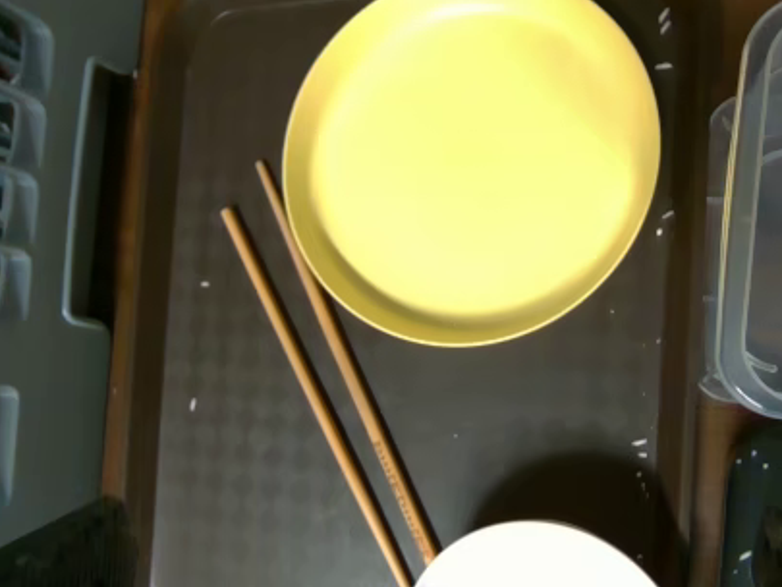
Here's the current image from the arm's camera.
* **hand-frame displacement to the yellow plate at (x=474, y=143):** right: 2 centimeters, then up: 2 centimeters, then forward: 26 centimeters
